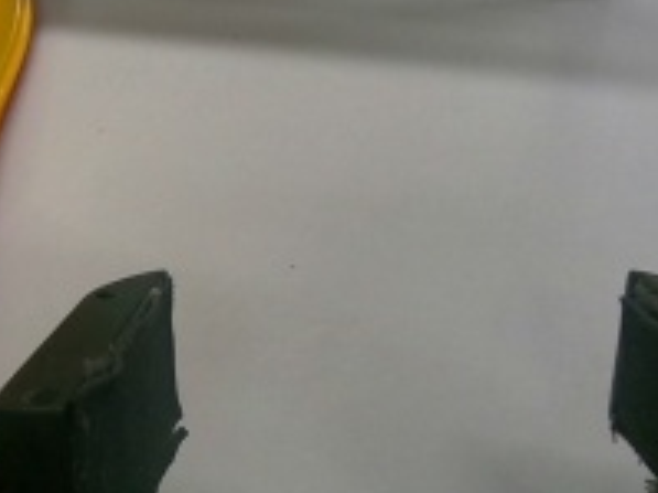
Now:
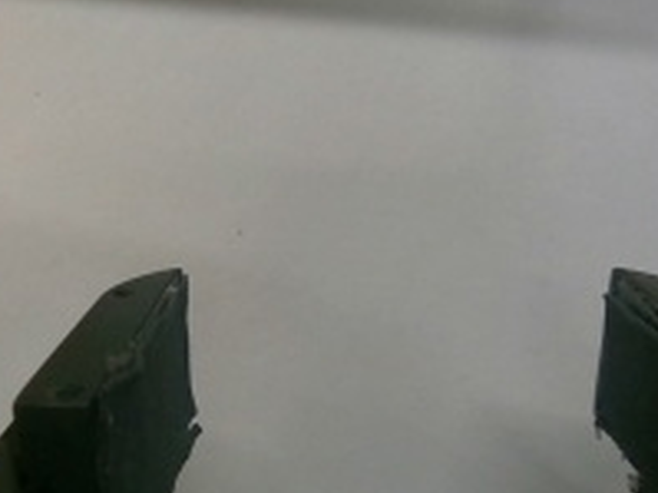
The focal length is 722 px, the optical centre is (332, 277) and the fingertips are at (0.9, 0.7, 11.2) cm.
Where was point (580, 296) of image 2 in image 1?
[604, 319]
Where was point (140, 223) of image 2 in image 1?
[191, 252]
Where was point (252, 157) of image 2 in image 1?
[298, 189]
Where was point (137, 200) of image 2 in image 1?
[189, 230]
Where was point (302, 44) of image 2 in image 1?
[349, 83]
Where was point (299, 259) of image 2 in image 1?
[335, 286]
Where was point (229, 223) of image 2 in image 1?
[276, 252]
